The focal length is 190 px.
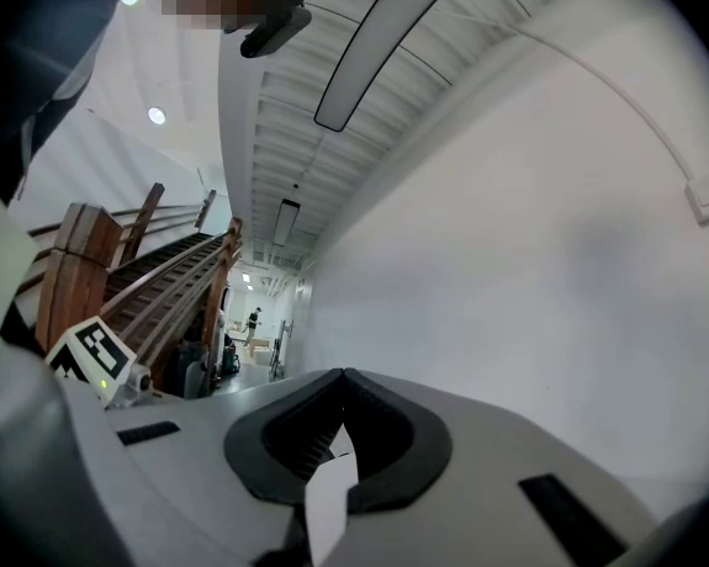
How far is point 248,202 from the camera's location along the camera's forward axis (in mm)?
1962

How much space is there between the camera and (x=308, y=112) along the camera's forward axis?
3.404 ft

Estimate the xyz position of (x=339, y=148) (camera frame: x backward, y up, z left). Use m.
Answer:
(-1.350, 1.129, 0.116)

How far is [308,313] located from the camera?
2.452 meters

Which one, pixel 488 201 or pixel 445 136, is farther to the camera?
pixel 445 136

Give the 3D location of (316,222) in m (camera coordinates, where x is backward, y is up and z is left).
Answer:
(-2.560, 0.878, 0.545)

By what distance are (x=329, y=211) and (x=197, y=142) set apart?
2.843 m

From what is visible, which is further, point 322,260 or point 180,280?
point 322,260

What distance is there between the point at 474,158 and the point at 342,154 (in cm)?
116.2

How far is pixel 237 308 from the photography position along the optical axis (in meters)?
3.779

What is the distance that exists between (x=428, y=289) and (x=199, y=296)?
2.047 meters

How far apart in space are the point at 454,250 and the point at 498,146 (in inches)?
17.76

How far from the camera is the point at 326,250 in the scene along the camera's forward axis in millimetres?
2309

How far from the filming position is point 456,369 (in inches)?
22.42

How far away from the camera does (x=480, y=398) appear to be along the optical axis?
0.464 m

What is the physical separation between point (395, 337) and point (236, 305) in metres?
4.100

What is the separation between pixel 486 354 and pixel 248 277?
4323 mm

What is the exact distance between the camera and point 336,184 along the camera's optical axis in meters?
1.778

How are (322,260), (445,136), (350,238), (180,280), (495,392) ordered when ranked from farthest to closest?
(322,260) > (350,238) > (180,280) > (445,136) > (495,392)

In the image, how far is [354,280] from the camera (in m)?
1.430

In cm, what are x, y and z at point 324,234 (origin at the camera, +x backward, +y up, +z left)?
(-254.9, 68.8, 41.5)

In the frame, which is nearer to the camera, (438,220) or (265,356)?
(438,220)

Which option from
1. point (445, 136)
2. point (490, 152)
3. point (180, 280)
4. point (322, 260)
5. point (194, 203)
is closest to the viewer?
point (490, 152)
